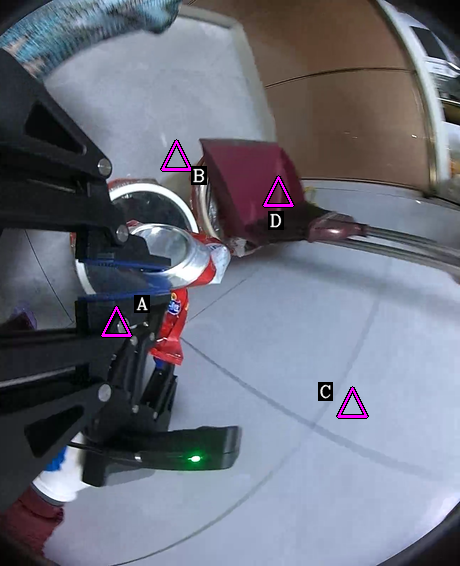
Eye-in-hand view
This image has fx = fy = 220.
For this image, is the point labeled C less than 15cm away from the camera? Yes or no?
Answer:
no
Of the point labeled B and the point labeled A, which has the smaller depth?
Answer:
point labeled A
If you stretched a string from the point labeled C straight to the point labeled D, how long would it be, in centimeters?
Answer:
50.8
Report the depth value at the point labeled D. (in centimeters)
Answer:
53.2
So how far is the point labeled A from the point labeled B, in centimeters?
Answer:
70.2
